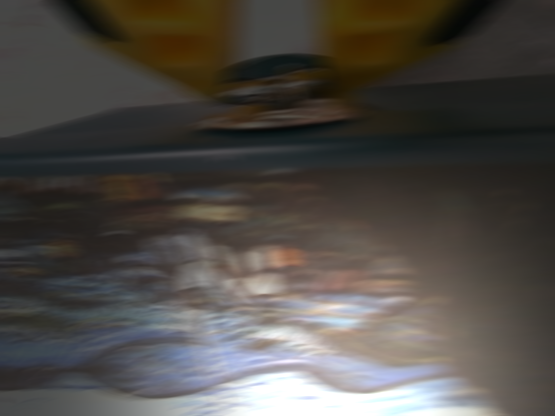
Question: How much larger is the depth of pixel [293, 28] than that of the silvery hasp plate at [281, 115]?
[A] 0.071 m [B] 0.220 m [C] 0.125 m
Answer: [A] 0.071 m

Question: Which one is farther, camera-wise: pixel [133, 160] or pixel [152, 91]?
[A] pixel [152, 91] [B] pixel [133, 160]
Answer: [A] pixel [152, 91]

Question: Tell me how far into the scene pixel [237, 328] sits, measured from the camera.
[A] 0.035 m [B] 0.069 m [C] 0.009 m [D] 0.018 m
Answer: [B] 0.069 m

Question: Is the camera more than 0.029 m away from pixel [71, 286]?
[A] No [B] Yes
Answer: [B] Yes

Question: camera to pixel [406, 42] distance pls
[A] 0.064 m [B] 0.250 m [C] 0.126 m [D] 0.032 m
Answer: [A] 0.064 m

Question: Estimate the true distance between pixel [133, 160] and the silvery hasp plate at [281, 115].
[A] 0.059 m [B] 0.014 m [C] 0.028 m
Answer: [C] 0.028 m

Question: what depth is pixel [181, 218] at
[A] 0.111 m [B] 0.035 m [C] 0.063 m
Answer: [C] 0.063 m

